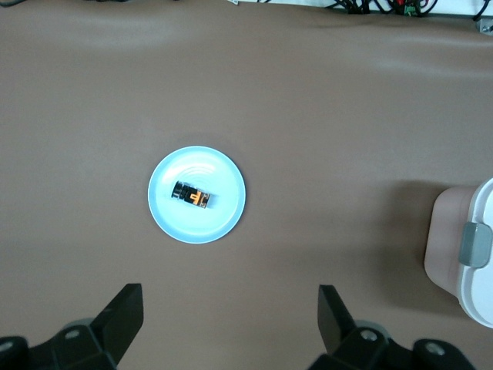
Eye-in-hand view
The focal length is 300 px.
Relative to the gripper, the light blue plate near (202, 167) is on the left.
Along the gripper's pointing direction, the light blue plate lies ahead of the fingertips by 424 mm.
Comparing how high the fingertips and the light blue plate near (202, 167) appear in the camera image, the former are lower.
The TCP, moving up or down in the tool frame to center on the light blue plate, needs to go 65 mm up.
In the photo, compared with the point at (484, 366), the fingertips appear higher.
